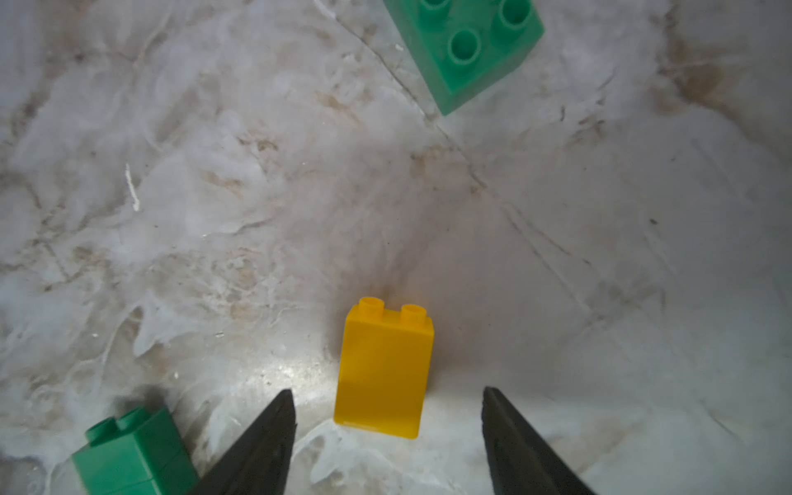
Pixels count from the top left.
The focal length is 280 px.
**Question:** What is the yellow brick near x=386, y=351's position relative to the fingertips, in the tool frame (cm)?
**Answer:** left: 0.2, then up: 1.3, then forward: 1.0

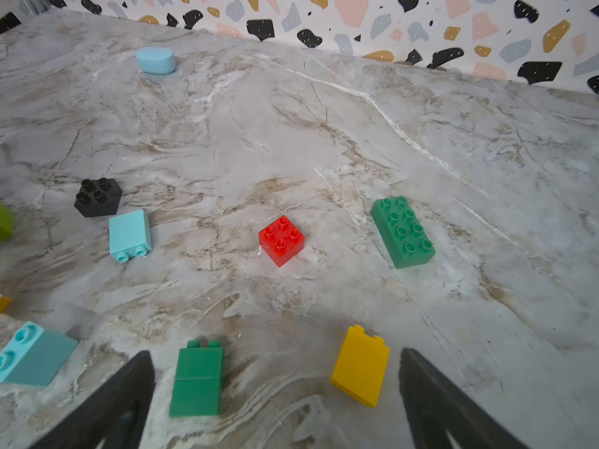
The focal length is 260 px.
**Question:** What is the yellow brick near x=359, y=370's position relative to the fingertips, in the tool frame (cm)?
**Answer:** right: 5.7, then down: 8.6, then forward: 5.7

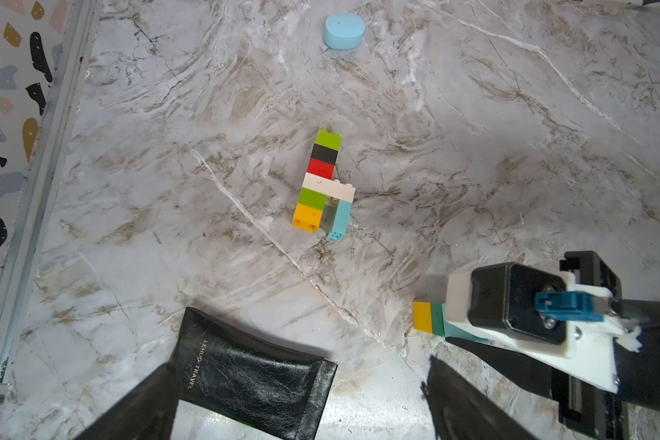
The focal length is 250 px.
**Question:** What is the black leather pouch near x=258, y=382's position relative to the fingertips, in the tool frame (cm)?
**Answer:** left: 4.7, then down: 16.7, then forward: 11.0

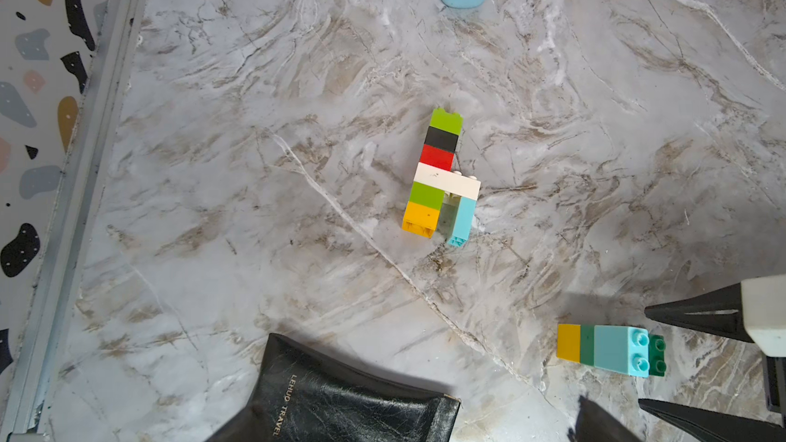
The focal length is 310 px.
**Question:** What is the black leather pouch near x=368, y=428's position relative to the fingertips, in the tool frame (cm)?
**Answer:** left: 4.5, then down: 16.6, then forward: 10.9

